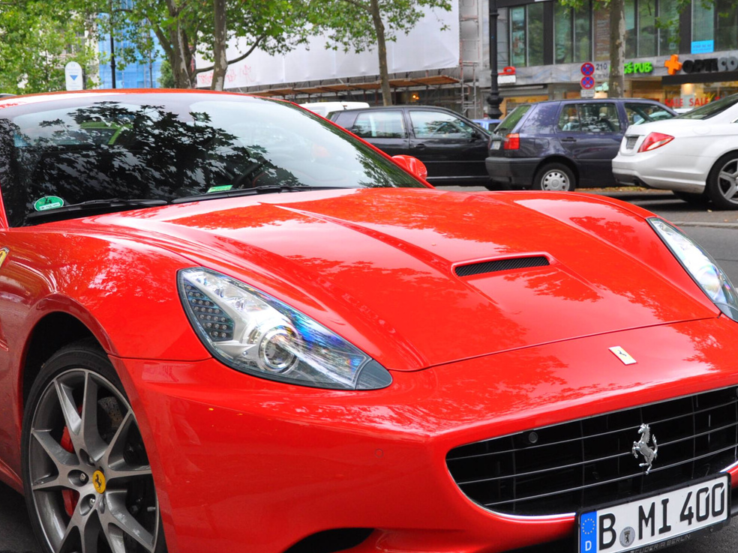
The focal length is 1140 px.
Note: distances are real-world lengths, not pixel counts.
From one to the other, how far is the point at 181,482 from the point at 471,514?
65 centimetres

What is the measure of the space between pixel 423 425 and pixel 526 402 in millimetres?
245

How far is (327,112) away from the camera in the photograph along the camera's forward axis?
24677 millimetres

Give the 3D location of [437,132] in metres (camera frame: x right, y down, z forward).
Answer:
(1.17, -2.46, 19.38)

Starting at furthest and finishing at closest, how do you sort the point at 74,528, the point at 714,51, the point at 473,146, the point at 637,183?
the point at 714,51, the point at 473,146, the point at 637,183, the point at 74,528

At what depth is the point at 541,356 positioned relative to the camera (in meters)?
2.64

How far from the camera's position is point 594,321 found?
2816 millimetres

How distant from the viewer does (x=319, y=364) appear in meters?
2.52

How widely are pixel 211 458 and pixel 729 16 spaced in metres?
38.8

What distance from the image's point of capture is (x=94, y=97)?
13.4 ft

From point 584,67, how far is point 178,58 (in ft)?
58.8

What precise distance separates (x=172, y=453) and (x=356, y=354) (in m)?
0.47

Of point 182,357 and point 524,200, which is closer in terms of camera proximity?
point 182,357

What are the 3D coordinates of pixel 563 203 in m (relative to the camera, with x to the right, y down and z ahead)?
(0.63, -0.24, 3.67)

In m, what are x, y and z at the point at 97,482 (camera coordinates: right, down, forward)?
(-0.67, 0.51, 2.85)

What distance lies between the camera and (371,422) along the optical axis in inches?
94.6

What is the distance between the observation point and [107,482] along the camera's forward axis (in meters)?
2.81

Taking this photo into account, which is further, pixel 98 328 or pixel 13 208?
pixel 13 208

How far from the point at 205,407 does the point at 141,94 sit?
77.2 inches

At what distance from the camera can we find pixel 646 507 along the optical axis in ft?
8.56

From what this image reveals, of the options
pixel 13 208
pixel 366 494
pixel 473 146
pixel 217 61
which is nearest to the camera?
pixel 366 494

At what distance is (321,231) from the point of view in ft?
10.4

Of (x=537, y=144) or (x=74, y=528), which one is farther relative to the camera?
(x=537, y=144)
